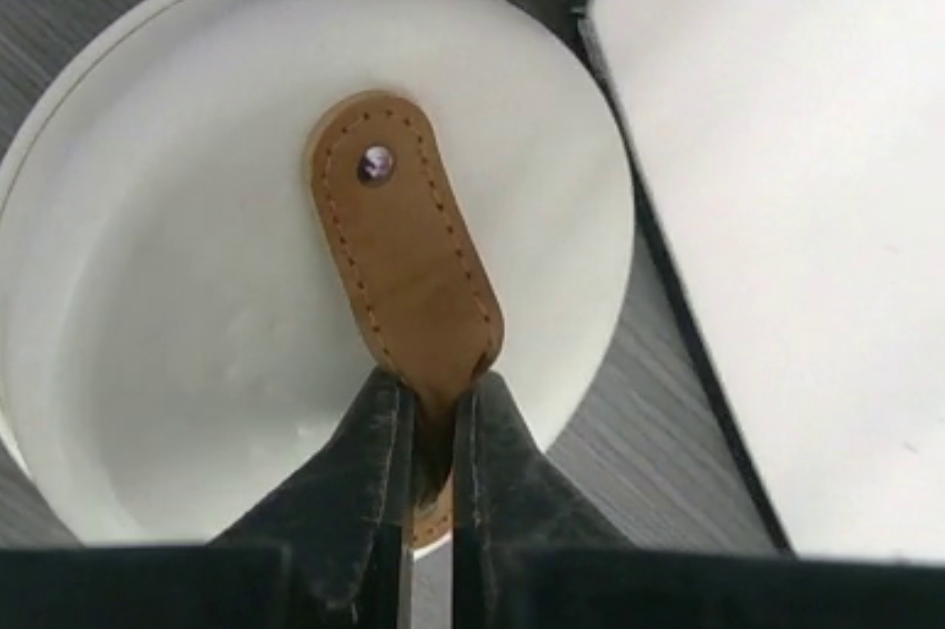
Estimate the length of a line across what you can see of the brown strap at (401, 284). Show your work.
Actual size: about 1.8 cm
Opposite edges: (352, 303), (475, 256)
Size in pixels = sqrt((475 - 352)^2 + (303 - 256)^2) = 132 px
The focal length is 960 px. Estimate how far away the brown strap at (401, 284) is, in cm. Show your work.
Distance from the camera = focal length * actual size / size in pixels = 960 * 1.8 / 132 = 13.1 cm
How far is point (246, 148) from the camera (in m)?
0.123
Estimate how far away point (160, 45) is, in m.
0.121
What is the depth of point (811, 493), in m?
0.224
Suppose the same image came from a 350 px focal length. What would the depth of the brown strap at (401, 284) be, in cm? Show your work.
Distance from the camera = focal length * actual size / size in pixels = 350 * 1.8 / 132 = 4.8 cm
